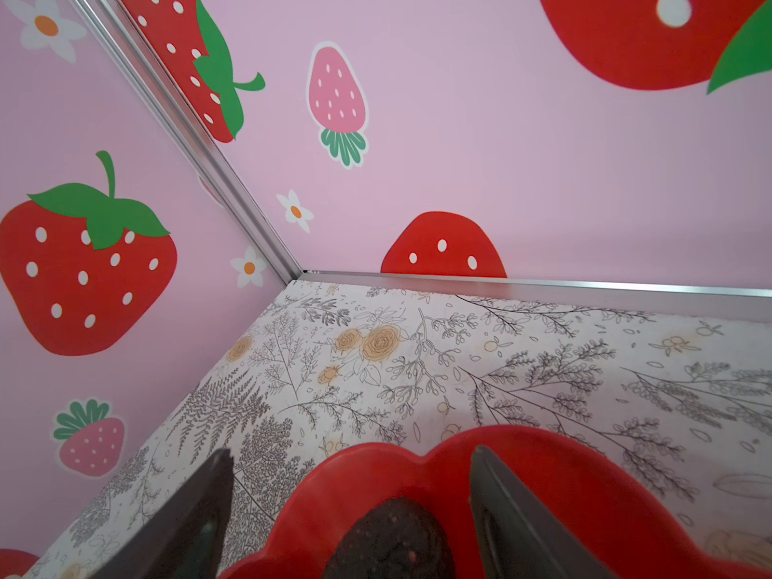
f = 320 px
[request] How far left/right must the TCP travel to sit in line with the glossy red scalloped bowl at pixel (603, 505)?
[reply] 8.6 cm to the right
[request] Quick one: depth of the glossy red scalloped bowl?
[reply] 10.8 cm
